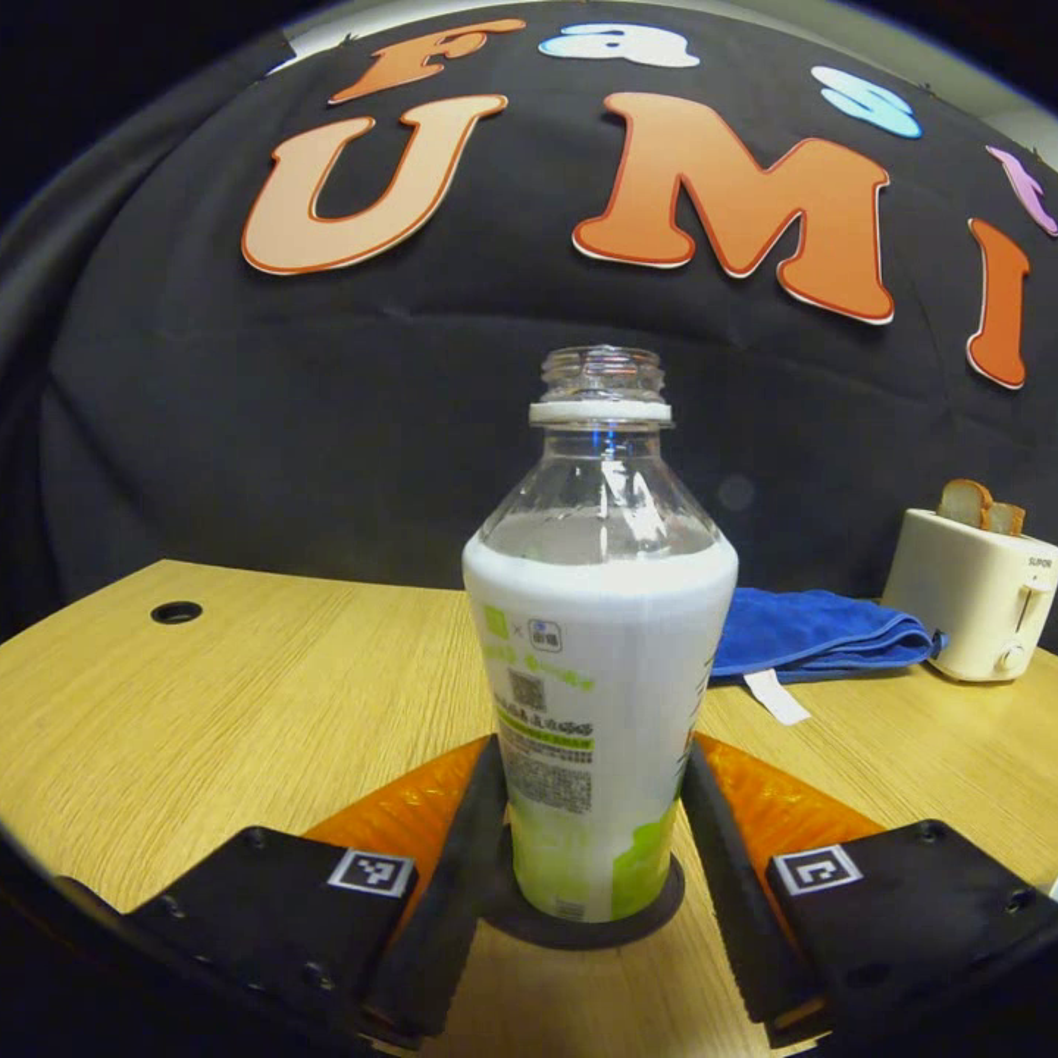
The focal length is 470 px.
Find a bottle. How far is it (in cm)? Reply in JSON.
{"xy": [598, 553], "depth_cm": 8.3}
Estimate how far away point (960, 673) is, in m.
0.320
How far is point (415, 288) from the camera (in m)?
0.357
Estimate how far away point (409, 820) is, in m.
0.085
